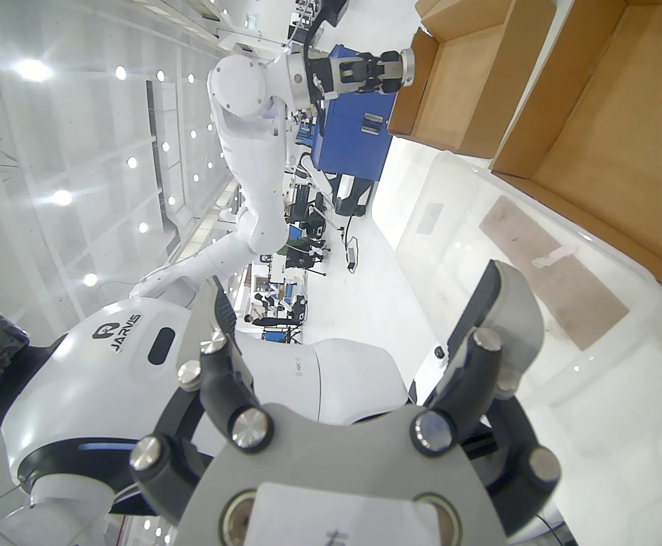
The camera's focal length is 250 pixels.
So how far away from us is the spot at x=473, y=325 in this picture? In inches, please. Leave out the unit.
3.4
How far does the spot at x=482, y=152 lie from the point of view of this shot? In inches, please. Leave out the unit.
14.6
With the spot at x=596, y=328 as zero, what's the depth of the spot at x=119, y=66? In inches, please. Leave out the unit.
136.9
